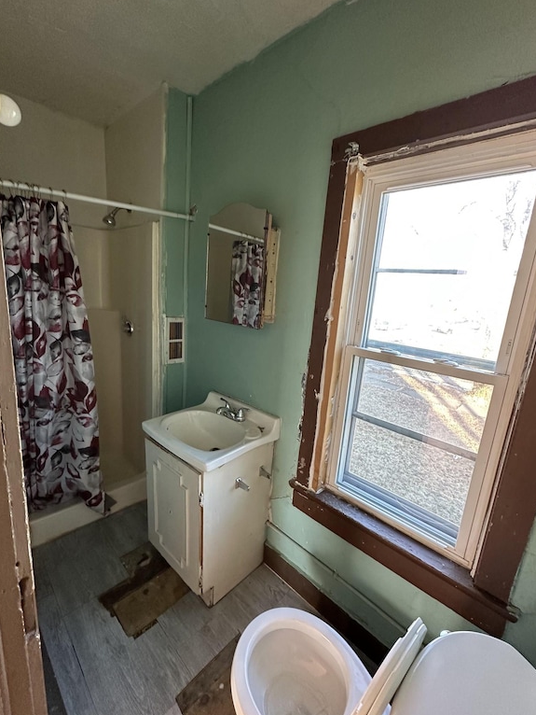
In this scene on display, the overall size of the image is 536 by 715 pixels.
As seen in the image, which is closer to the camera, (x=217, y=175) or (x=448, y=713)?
(x=448, y=713)

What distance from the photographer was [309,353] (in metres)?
1.31

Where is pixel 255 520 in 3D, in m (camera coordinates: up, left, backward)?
(-0.78, 0.06, -1.52)

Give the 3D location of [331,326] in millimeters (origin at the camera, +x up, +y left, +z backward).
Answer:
(120, -243, -1234)

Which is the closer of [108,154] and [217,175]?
[217,175]

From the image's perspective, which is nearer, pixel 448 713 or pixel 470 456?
pixel 448 713

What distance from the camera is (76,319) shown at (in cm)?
164

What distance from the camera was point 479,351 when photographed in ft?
3.26

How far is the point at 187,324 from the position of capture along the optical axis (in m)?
1.90

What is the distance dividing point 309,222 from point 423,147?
17.1 inches

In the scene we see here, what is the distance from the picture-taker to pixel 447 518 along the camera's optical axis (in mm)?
1123

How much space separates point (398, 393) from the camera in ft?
3.88

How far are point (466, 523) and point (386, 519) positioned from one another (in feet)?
0.87

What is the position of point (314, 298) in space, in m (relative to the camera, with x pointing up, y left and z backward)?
(0.24, -0.18, -1.28)

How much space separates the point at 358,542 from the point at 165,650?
2.83 feet

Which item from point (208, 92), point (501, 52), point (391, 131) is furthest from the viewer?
point (208, 92)

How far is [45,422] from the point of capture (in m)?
1.67

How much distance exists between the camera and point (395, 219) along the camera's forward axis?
113cm

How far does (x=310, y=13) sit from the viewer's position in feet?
3.70

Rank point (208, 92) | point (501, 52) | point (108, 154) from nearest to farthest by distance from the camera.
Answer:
point (501, 52), point (208, 92), point (108, 154)

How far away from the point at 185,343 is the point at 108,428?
39.5 inches

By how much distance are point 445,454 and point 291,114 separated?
139cm

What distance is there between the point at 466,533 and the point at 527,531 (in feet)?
0.63
